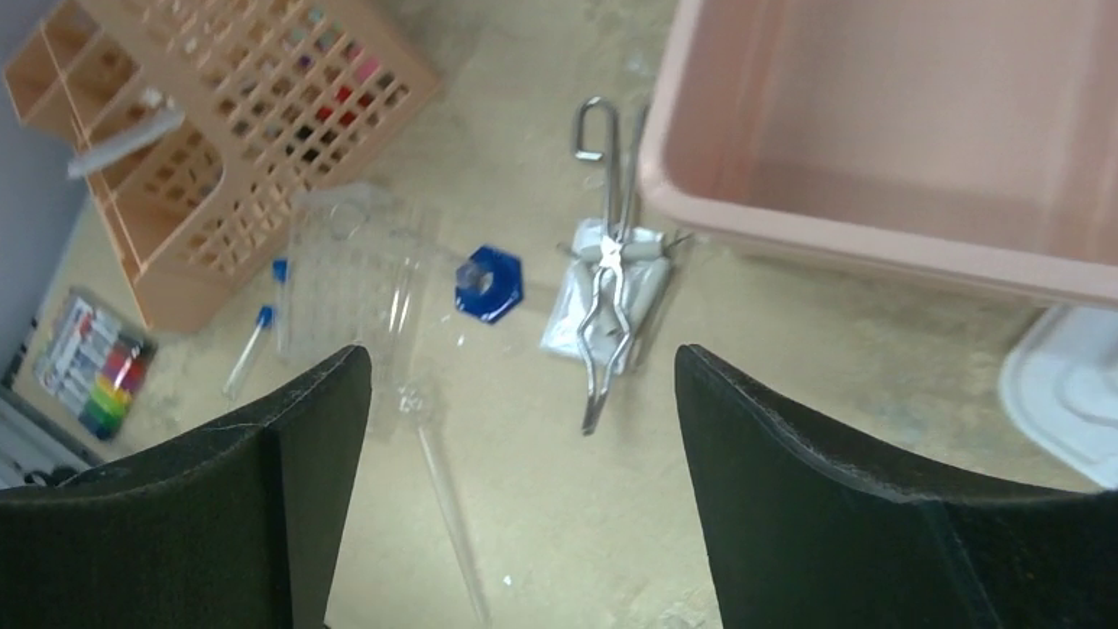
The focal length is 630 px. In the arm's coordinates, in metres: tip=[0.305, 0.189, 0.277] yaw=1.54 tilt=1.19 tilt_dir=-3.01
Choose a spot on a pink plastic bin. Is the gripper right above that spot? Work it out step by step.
Pink plastic bin: pixel (888, 122)
Going straight down, the gripper lands at: (691, 418)
Gap right in the image ≈ 0.130 m
Gap up in the image ≈ 0.170 m
Image right, in the arm's axes = (cos(yaw), sin(yaw)) = (cos(1.54), sin(1.54)) = (0.031, 1.000)
Image up, in the arm's axes = (-sin(yaw), cos(yaw)) = (-1.000, 0.031)
Move = gap right × image right + gap up × image up = 0.130 × (0.031, 1.000) + 0.170 × (-1.000, 0.031) = (-0.166, 0.135) m
Goal = tip + move = (0.305, 0.189) + (-0.166, 0.135) = (0.139, 0.324) m
Distance to move = √((-0.166)² + 0.135²) = 0.214 m
Lined up (within 0.02 m)? 0.214 ≥ 0.02, so no
